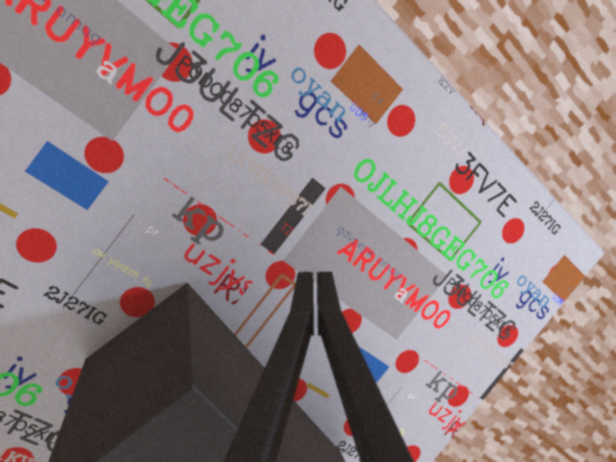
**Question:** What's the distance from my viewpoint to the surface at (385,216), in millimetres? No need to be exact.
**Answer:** Seen from the camera, the surface at (385,216) lies at a depth of 255 mm.

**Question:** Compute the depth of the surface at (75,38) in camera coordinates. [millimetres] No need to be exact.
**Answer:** As far as I can tell, the surface at (75,38) is 191 mm from the camera.

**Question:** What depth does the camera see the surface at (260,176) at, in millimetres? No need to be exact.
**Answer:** From where the picture was taken, the surface at (260,176) is about 229 mm away.

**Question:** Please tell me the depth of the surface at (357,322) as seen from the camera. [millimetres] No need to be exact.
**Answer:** As far as I can tell, the surface at (357,322) is 269 mm from the camera.

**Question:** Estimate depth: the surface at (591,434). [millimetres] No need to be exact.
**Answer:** In camera coordinates, the surface at (591,434) has a depth of 1801 mm.

